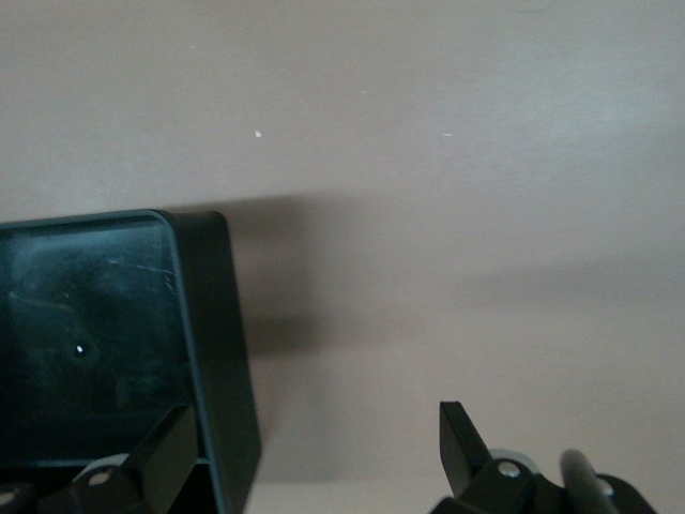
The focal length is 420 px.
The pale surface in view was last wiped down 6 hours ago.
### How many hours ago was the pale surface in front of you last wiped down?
It was last wiped down 6 hours ago.

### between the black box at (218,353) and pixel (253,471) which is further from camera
Pixel (253,471)

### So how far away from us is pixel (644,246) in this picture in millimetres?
294 mm

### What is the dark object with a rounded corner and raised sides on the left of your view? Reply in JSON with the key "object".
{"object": "black box or tray"}

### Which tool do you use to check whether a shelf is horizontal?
A spirit level

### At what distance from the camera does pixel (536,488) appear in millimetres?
99 mm

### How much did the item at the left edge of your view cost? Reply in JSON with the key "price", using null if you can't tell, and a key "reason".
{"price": null, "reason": "The price can't be told from the photo."}

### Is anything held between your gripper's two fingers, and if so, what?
Nothing visible between them

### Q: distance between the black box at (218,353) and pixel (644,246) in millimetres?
305 mm

